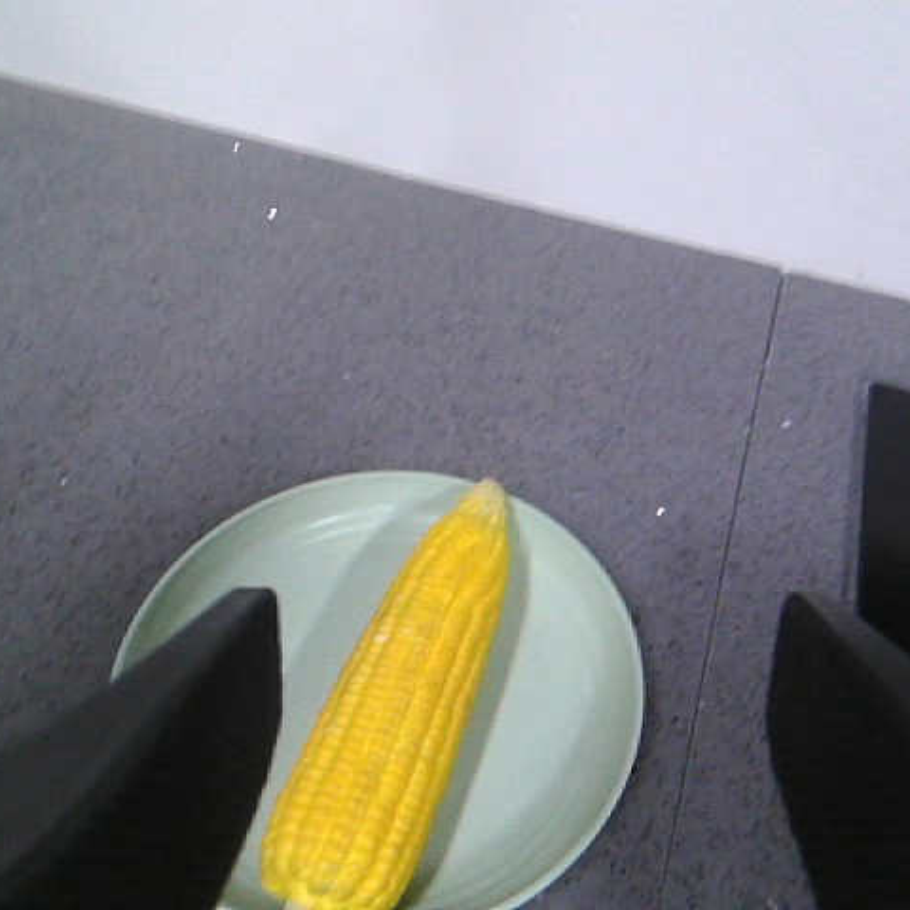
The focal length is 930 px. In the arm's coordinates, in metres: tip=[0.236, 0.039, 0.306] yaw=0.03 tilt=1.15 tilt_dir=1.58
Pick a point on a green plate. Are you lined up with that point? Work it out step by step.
Green plate: pixel (554, 734)
Where the gripper would land if it went straight down: below the image
Gap right in the image: about 0.026 m
Gap up in the image: about 0.107 m
Image right, in the arm's axes = (cos(yaw), sin(yaw)) = (cos(0.03), sin(0.03)) = (1.000, 0.030)
Image up, in the arm's axes = (-sin(yaw), cos(yaw)) = (-0.030, 1.000)
Move = gap right * image right + gap up * image up = 0.026 * (1.000, 0.030) + 0.107 * (-0.030, 1.000) = (0.023, 0.108) m
New position = tip + move = (0.236, 0.039) + (0.023, 0.108) = (0.259, 0.147) m
Length of the move = sqrt(0.023^2 + 0.108^2) = 0.110 m
Lined up (within 0.02 m)? 0.110 >= 0.02, so no
